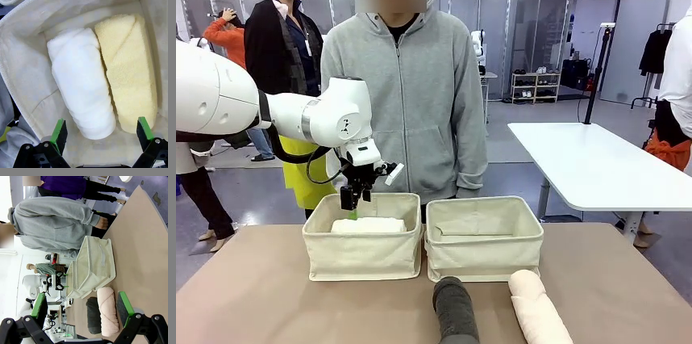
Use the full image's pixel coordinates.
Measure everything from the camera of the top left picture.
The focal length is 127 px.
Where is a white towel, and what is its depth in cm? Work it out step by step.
Location: (81, 84)
Opposite edges: (59, 90), (106, 80)
Span in the image = √((106 - 59)² + (90 - 80)²) = 48 px
Physical span ≈ 8.3 cm
Distance = focal length · physical span / span in the image = 127 · 8.3 / 48 = 22.0 cm
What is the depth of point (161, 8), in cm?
13.4
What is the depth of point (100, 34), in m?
0.174
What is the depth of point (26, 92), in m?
0.165
